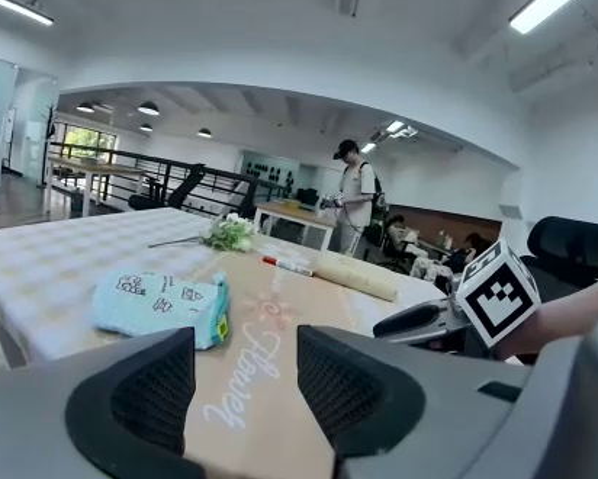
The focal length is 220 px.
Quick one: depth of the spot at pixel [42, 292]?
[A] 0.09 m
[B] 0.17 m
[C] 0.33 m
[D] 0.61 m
B
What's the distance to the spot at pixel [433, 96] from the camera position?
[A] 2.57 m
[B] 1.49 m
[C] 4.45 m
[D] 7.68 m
A
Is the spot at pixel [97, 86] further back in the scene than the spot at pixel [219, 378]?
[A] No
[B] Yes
B
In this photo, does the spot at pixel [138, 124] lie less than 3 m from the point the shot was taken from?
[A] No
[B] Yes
A
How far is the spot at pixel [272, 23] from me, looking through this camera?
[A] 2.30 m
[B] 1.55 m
A
